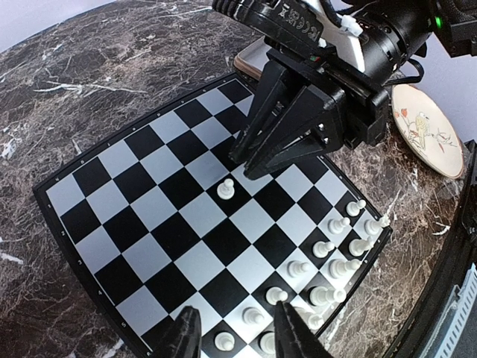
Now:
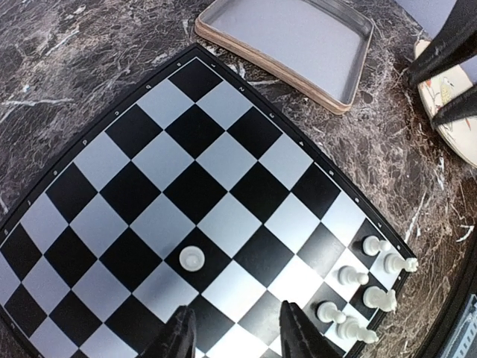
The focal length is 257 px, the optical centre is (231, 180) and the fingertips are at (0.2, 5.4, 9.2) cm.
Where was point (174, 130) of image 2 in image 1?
[220, 117]
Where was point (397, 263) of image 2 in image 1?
[374, 224]
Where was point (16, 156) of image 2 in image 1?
[96, 120]
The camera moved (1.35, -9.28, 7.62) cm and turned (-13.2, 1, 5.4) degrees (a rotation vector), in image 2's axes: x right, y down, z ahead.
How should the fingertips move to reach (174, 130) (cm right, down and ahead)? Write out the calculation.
Same point in image 1: (220, 117)
Lens distortion: small
With the camera's turn undone = (220, 117) rotated by (13.2, -1, -5.4) degrees = (205, 51)
Shift in y = 51 - 130 = -79 px
Pixels from centre = 51 - 180 = -129 px
Depth = (focal length · move down - pixels from centre · move ahead) / shift = (257 · (-9.28) - (-129) · 7.62) / (-79) = (-2384.96 - (-982.98)) / (-79) = -1401.98 / (-79) = 17.7 cm
Right of the camera ≈ -4.1 cm
Down from the camera ≈ -3.5 cm
From the fingertips = (right, down, depth) - fingertips = (-4.1, -3.5, 17.7) - (0.2, 5.4, 9.2) = (-4.3, -8.9, 8.5) cm
If I closed now, would that point be between the fingertips? no
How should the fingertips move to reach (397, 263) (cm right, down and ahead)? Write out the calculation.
Same point in image 1: (374, 224)
Lens distortion: too large to triangulate
Depth by eye ≈ 17.3 cm
Right of the camera ≈ 13.7 cm
Down from the camera ≈ 6.9 cm
From the fingertips = (right, down, depth) - fingertips = (13.7, 6.9, 17.3) - (0.2, 5.4, 9.2) = (13.5, 1.5, 8.1) cm
If I closed now, would that point be between the fingertips? no
